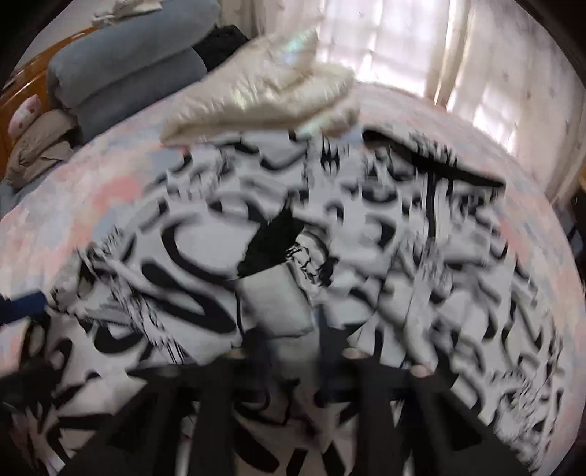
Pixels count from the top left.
**Question:** Report the depth value at the spot at (136, 141). In cm, please.
**Answer:** 35.2cm

**Question:** Work out whether the spot at (400, 303) or the spot at (112, 173) is the more distant one.
**Answer:** the spot at (112, 173)

**Question:** In this picture, how far from the camera is the spot at (431, 114), in cm?
**Answer:** 60.7cm

**Question:** the depth at the spot at (115, 171), in cm?
**Answer:** 27.9cm

**Question:** I'm trying to figure out if the spot at (364, 175) or the spot at (431, 353) is closer to the camera. Which?
**Answer:** the spot at (431, 353)

**Question:** How far is the spot at (431, 353) away from the spot at (400, 303), in cm?
**Answer:** 5.3cm

**Question:** How far do you reckon the spot at (364, 175) is from the spot at (112, 173), in cm?
**Answer:** 41.1cm

